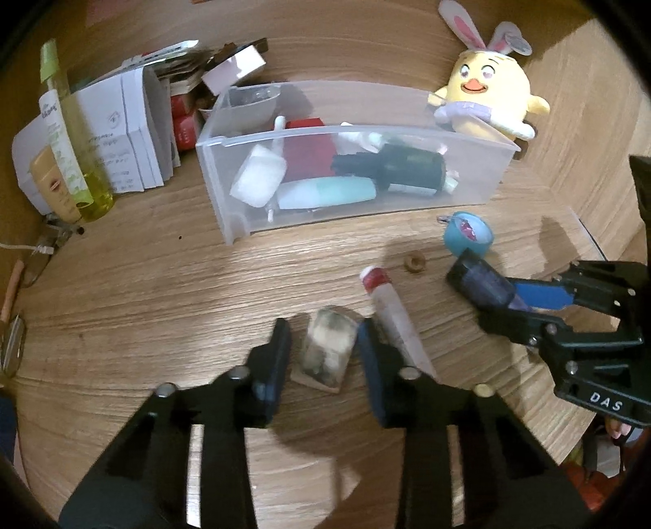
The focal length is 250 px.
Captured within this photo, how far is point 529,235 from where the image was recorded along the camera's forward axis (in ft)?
0.64

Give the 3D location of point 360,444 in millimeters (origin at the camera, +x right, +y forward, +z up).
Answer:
(16, 93, -85)

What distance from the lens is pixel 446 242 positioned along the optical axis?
0.17 metres

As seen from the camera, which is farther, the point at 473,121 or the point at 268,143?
the point at 473,121

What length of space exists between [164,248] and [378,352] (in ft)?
0.55

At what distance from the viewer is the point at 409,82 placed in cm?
33.4

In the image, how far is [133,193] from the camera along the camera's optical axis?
21.0 cm

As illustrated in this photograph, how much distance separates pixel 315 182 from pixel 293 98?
6.01 inches

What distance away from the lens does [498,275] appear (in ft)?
0.41

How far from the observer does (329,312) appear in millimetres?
126

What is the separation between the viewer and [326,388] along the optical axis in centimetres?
10.6

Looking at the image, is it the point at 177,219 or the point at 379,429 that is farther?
the point at 177,219

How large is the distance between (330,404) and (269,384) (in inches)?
1.86

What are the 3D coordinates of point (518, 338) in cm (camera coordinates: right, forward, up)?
(10.6, 10.2, -4.1)

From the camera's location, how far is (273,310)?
138 millimetres

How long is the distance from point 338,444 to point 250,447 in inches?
1.64

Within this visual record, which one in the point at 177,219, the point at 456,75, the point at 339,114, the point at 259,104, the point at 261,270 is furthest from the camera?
the point at 456,75

